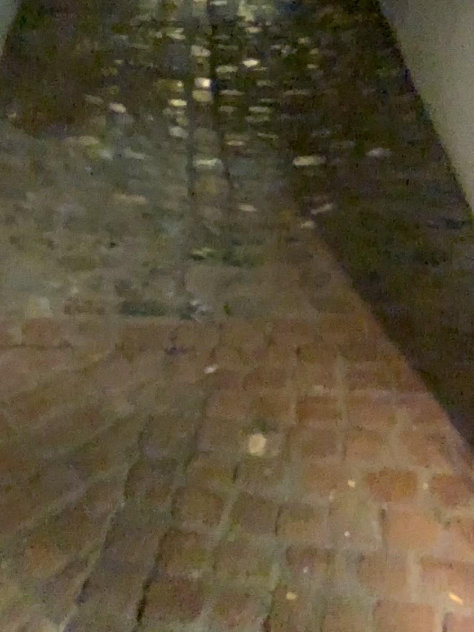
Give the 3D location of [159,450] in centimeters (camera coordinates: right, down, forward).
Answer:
(-15, 26, 177)

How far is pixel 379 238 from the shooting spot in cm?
250

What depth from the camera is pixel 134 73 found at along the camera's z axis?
3.42 metres

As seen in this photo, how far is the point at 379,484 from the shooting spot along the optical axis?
173 cm

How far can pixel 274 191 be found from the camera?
2.71m

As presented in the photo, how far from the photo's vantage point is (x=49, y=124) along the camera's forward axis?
2.96 meters

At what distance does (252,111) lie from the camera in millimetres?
3190

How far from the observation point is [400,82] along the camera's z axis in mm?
3486

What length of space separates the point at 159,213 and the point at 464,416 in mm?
1067

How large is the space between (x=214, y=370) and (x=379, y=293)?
53 centimetres

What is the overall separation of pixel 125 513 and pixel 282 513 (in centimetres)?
28

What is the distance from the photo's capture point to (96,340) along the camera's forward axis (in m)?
2.04

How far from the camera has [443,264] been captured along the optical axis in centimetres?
239

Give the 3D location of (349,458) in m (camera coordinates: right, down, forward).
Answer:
(0.22, 0.28, 1.78)

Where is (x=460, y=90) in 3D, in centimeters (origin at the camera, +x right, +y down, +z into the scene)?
(67, -68, 277)
